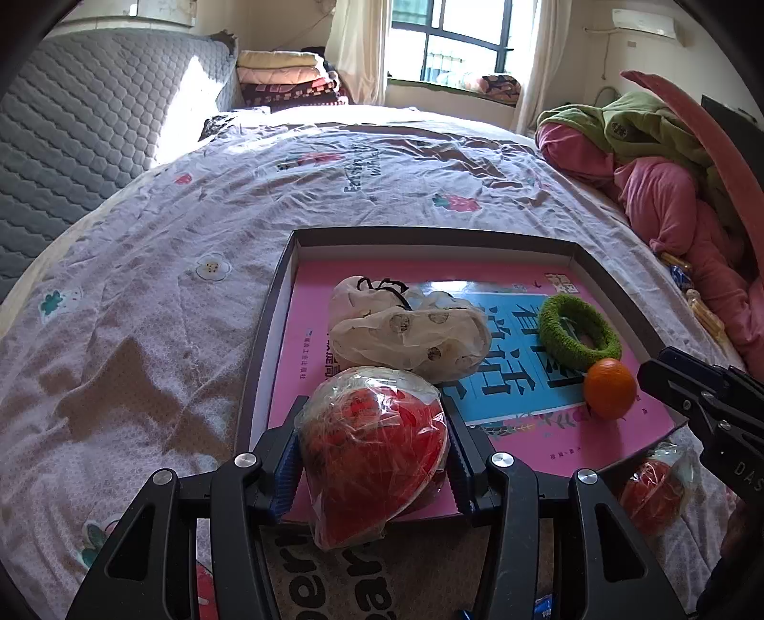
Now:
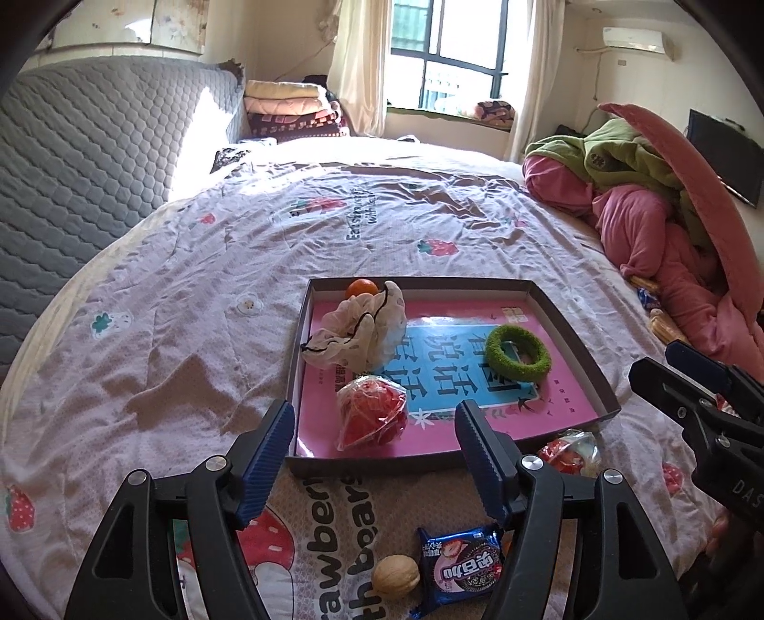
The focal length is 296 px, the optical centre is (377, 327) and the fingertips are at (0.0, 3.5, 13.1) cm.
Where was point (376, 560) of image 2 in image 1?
out of view
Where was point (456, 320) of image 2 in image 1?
[493, 286]
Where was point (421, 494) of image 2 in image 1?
[464, 558]
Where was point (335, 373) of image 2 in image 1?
[326, 362]
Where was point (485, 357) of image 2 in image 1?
[541, 338]
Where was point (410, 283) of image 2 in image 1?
[431, 237]
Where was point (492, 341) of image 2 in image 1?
[549, 316]
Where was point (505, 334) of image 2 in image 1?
[562, 307]
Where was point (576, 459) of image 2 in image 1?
[677, 487]
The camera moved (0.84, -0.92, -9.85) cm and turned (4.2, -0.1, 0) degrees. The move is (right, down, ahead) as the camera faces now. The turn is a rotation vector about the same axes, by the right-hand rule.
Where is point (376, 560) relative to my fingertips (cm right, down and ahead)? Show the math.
Same point in image 1: out of view, so can't triangulate
Estimated depth ≈ 15.5 cm
Right of the camera ≈ -0.1 cm
Down from the camera ≈ 15.9 cm
From the fingertips = (right, down, depth) − fingertips = (-0.1, 15.9, 15.5) − (0.0, 3.5, 13.1) = (-0.1, 12.4, 2.4) cm
Between the fingers? no
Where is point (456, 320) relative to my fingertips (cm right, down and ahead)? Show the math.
Same point in image 1: (493, 286)
Lens distortion: too large to triangulate
Estimated depth ≈ 34.5 cm
Right of the camera ≈ 9.5 cm
Down from the camera ≈ -0.8 cm
From the fingertips = (right, down, depth) − fingertips = (9.5, -0.8, 34.5) − (0.0, 3.5, 13.1) = (9.5, -4.3, 21.4) cm
Between the fingers? no
